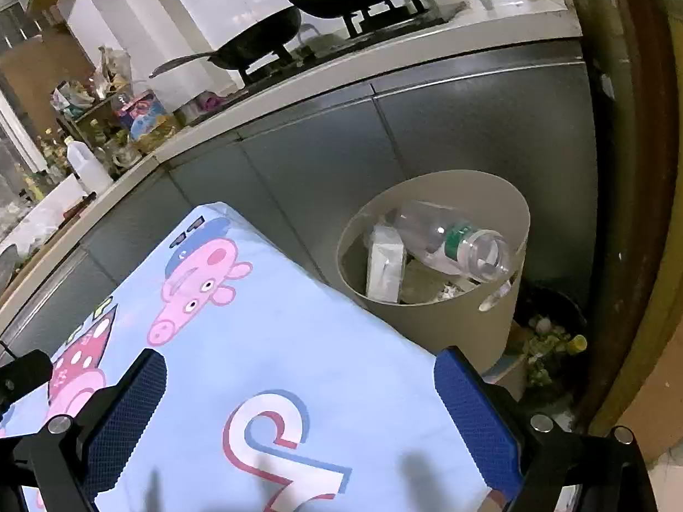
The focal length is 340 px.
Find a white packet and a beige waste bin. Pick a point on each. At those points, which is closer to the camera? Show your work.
White packet: pixel (385, 258), depth ≈ 32.8 cm
Beige waste bin: pixel (479, 209), depth ≈ 36.9 cm
Comparison: 32.8 < 36.9
Answer: white packet
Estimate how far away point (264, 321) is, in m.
0.318
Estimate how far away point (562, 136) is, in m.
0.379
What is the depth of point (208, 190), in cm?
101.2
